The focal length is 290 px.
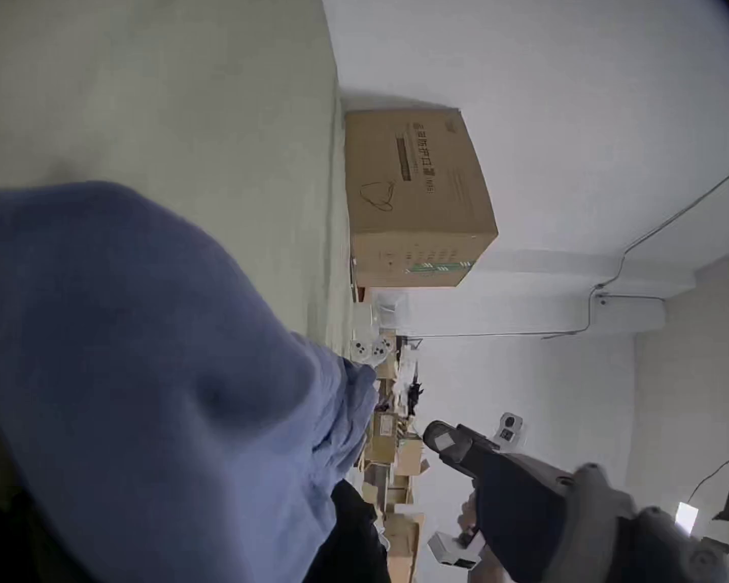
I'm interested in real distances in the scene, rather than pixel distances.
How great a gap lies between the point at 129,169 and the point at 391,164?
1020 mm

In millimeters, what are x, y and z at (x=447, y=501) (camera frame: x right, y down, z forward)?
(1091, 2432, 2752)

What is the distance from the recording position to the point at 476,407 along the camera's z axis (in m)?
3.232

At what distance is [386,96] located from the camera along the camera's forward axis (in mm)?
1005

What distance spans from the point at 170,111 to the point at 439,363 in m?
3.608

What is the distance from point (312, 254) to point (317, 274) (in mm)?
28

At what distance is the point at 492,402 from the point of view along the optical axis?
3245 millimetres

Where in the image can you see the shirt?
[151,381]

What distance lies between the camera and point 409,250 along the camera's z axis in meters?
0.992

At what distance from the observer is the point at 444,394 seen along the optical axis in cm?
328.9

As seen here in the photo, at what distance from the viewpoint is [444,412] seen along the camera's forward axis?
10.567 feet

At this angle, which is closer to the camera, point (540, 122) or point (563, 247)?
point (540, 122)

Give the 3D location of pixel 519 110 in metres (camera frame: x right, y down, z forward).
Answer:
(0.697, -0.794, 1.008)

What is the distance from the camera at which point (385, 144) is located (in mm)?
1005

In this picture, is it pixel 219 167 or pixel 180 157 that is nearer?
pixel 180 157

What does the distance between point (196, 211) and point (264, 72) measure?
5.53 inches

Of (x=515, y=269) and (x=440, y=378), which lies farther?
(x=440, y=378)

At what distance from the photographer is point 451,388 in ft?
10.858
